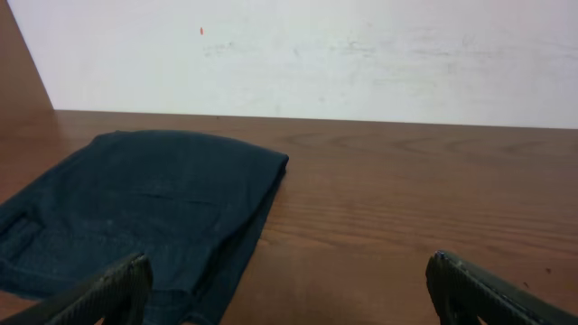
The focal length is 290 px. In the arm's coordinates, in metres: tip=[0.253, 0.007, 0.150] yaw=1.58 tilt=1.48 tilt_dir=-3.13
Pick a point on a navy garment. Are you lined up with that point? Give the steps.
Navy garment: pixel (161, 193)
Going straight down, the gripper lands: below the picture
Error right in the picture ~ -0.137 m
Error up in the picture ~ 0.189 m
Picture right, in the arm's axes = (cos(yaw), sin(yaw)) = (cos(1.58), sin(1.58)) = (-0.009, 1.000)
Picture up, in the arm's axes = (-sin(yaw), cos(yaw)) = (-1.000, -0.009)
Move = error right * picture right + error up * picture up = -0.137 * (-0.009, 1.000) + 0.189 * (-1.000, -0.009) = (-0.188, -0.139) m
Target = tip + move = (0.253, 0.007) + (-0.188, -0.139) = (0.065, -0.132) m
Distance to move = sqrt((-0.188)**2 + (-0.139)**2) = 0.234 m
Lined up (within 0.02 m)? 0.234 >= 0.02, so no
